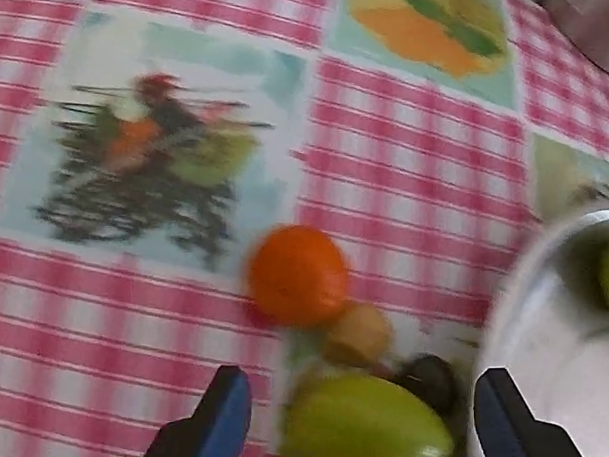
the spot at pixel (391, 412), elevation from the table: 0.033 m
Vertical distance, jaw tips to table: 0.056 m
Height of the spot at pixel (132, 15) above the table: 0.000 m
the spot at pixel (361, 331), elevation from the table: 0.019 m
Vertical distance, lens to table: 0.183 m
